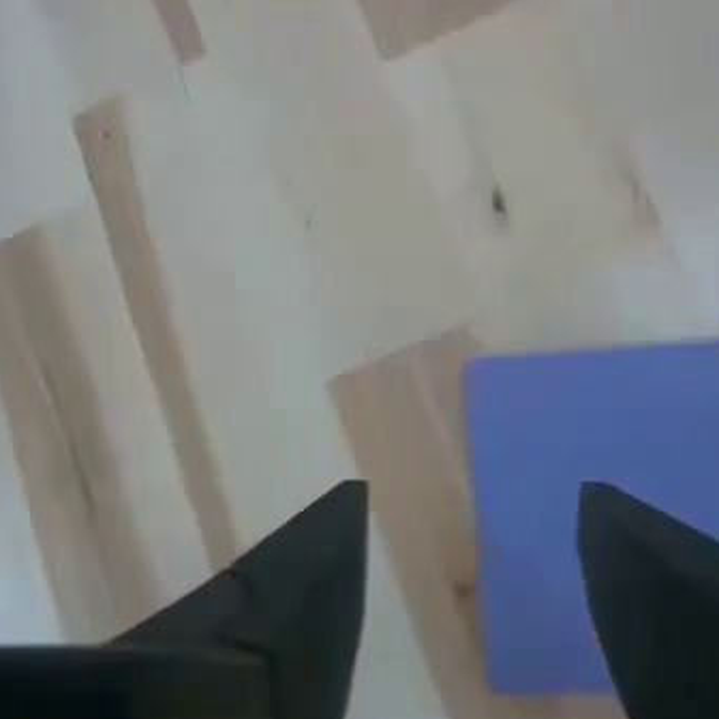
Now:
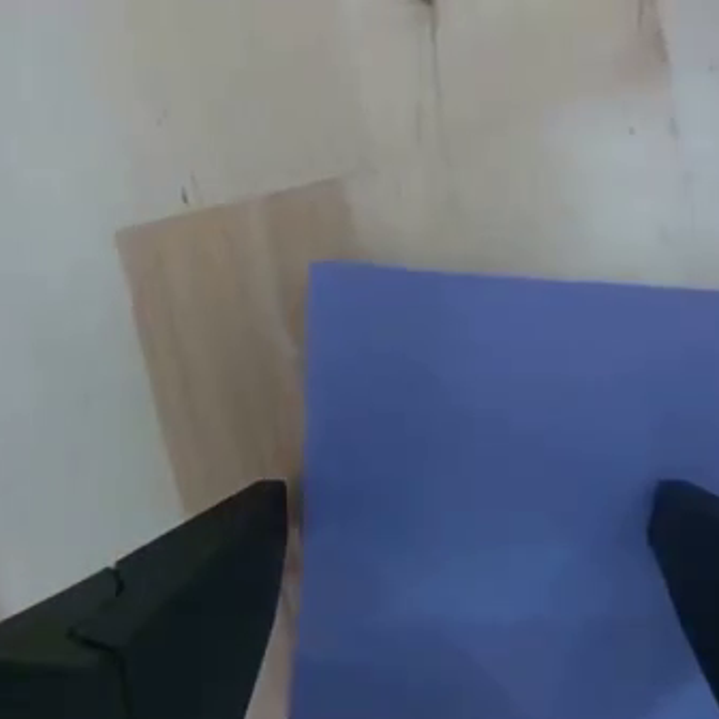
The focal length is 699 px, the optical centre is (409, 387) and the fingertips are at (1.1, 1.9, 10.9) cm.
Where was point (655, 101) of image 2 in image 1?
[655, 242]
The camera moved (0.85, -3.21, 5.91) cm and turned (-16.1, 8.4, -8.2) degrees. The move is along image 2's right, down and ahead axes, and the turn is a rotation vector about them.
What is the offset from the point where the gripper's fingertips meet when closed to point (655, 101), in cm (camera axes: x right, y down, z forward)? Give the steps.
Same point in image 1: (655, 242)
Lens distortion: small
With the camera's turn undone = (655, 242) rotated by (16.1, -8.4, 8.2) degrees = (595, 64)
Shift in x = 595 − 655 = -60 px
Pixels from centre = 595 − 409 = 186 px
Depth = (focal length × move right − pixels from centre × move ahead) ÷ shift = (699 × 0.85 − 186 × 5.91) ÷ (-60) = (594.15 − 1099.26) ÷ (-60) = -505.11 ÷ (-60) = 8.4 cm
Right of the camera = (x − centre x) × depth ÷ focal length = (655 − 409) × 8.4 ÷ 699 = 3.0 cm
Down from the camera = (y − centre y) × depth ÷ focal length = (101 − 387) × 8.4 ÷ 699 = -3.4 cm
Offset = (right, down, depth) − fingertips = (3.0, -3.4, 8.4) − (1.1, 1.9, 10.9) = (1.9, -5.3, -2.5) cm
Between the fingers? no
